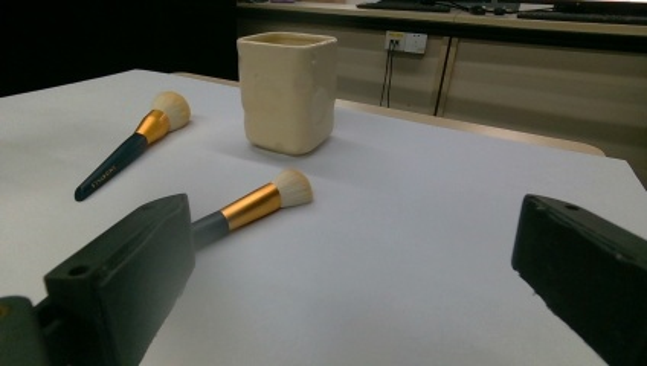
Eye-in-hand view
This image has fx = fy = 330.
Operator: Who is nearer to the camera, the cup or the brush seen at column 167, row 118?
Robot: cup
